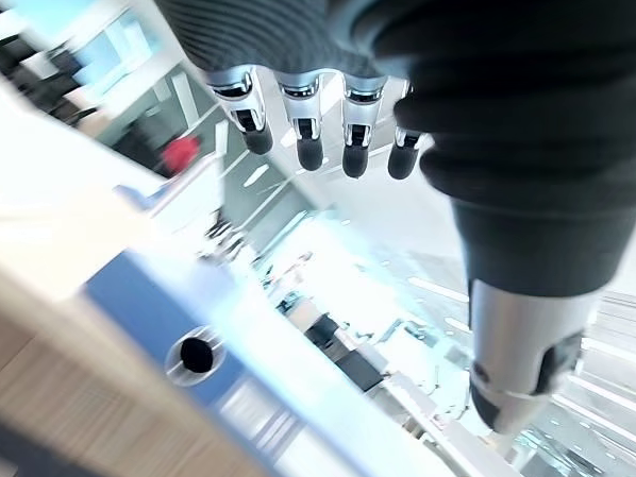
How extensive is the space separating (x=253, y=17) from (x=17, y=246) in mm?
209

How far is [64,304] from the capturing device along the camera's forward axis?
198mm

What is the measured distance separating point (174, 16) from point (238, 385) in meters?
0.215

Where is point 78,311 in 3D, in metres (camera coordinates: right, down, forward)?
(-0.143, 0.044, 0.203)

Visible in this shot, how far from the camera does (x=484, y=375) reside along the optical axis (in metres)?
0.101

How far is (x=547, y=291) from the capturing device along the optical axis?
0.074m

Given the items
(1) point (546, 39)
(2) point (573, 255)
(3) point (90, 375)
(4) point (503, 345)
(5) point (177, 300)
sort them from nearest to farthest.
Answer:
1. (1) point (546, 39)
2. (2) point (573, 255)
3. (4) point (503, 345)
4. (3) point (90, 375)
5. (5) point (177, 300)

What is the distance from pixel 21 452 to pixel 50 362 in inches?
2.03

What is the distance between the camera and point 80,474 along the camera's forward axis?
188 millimetres

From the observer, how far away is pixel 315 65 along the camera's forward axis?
9.3 cm

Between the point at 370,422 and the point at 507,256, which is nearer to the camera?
the point at 507,256

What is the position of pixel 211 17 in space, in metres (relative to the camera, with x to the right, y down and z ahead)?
(-0.025, -0.052, 0.083)

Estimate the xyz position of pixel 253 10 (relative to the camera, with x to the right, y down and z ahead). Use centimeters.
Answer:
(-1.4, -5.1, 7.7)

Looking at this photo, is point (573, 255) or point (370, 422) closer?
point (573, 255)

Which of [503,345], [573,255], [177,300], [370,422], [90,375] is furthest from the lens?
[370,422]

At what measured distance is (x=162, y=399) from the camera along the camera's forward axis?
0.677 ft

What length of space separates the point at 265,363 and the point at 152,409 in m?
0.091

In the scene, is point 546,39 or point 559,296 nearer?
point 546,39

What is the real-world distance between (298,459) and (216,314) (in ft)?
0.416

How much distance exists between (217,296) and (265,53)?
11.08 inches

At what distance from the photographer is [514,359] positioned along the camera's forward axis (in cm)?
9.0

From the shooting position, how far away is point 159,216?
71.6cm

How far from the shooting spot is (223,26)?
3.32 inches
